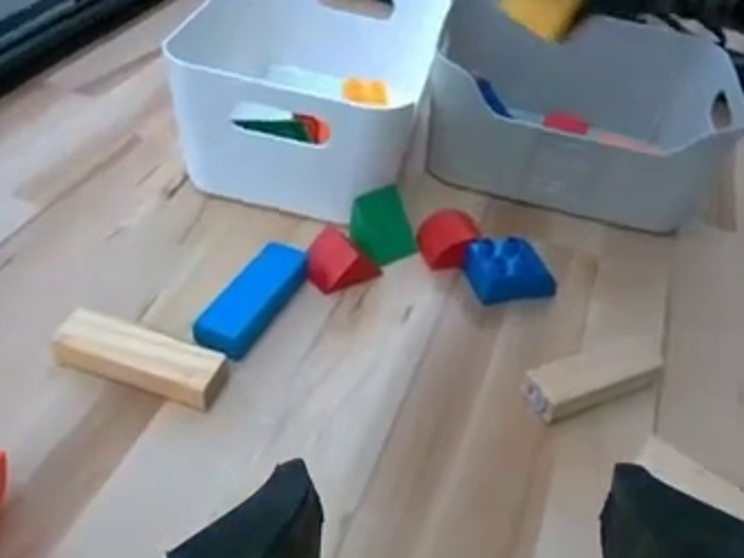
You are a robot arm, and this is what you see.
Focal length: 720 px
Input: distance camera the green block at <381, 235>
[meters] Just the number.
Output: 0.407
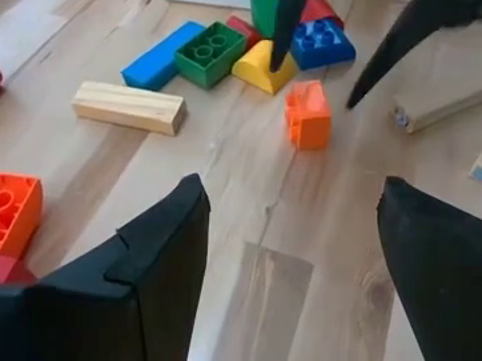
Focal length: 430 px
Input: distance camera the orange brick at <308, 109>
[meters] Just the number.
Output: 0.271
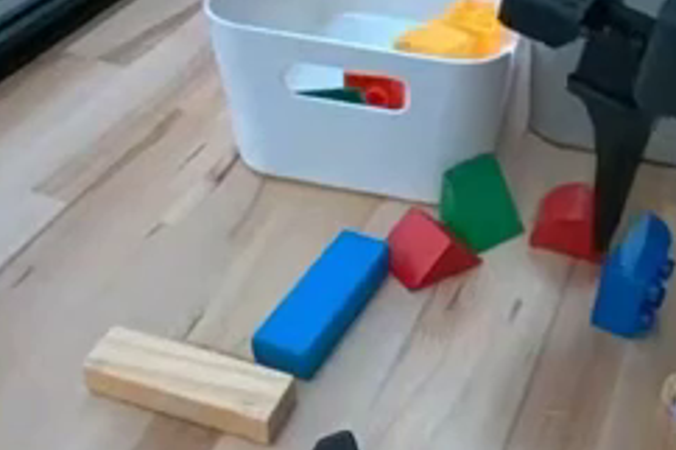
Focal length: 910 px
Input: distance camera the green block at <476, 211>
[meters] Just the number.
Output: 0.418
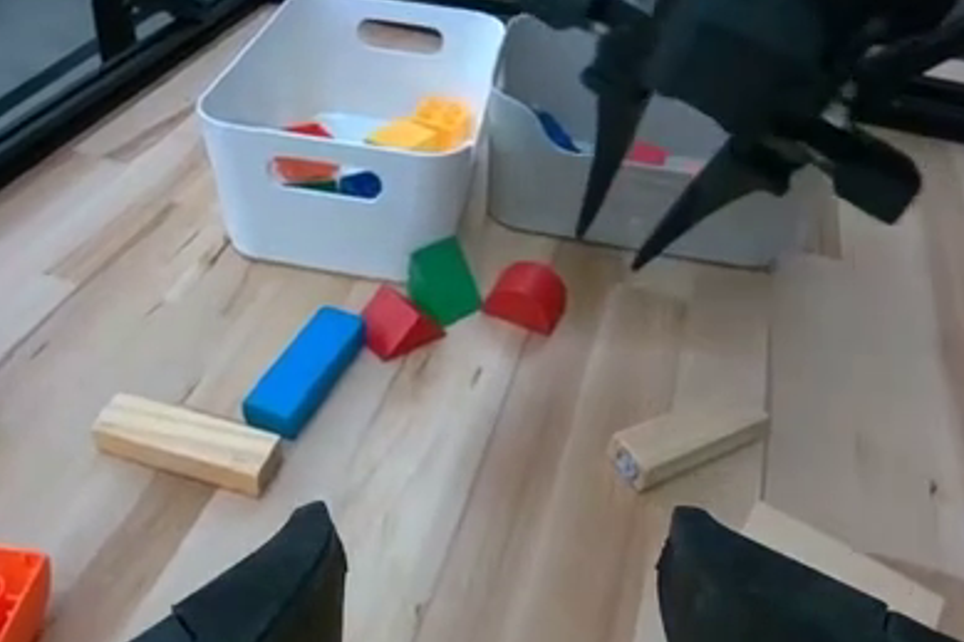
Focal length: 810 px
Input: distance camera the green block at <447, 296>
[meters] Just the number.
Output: 0.417
